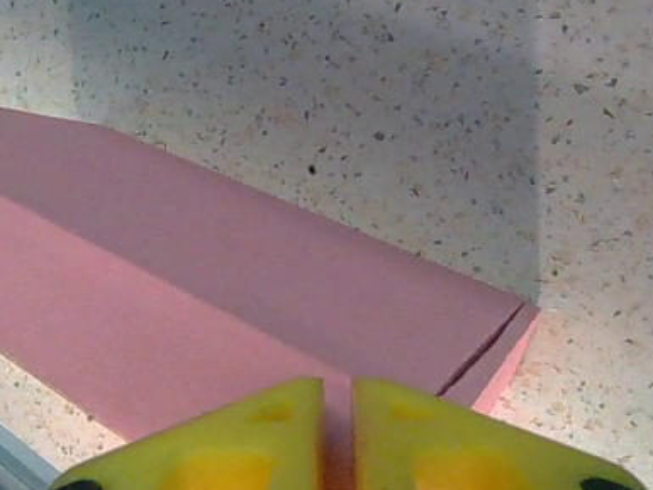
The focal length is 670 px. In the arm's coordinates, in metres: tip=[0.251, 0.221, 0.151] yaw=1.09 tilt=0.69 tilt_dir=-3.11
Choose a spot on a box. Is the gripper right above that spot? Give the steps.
Box: at (122, 260)
Going straight down, the gripper lands at: (441, 349)
Offset right in the picture: about -0.051 m
Offset up in the picture: about 0.021 m
Picture right, in the arm's axes = (cos(yaw), sin(yaw)) = (cos(1.09), sin(1.09)) = (0.462, 0.887)
Picture up, in the arm's axes = (-sin(yaw), cos(yaw)) = (-0.887, 0.462)
Move = offset right * picture right + offset up * picture up = -0.051 * (0.462, 0.887) + 0.021 * (-0.887, 0.462) = (-0.042, -0.036) m
Target = tip + move = (0.251, 0.221) + (-0.042, -0.036) = (0.209, 0.185) m
Length of the move = sqrt((-0.042)^2 + (-0.036)^2) = 0.055 m
Lined up (within 0.02 m)? 0.055 >= 0.02, so no
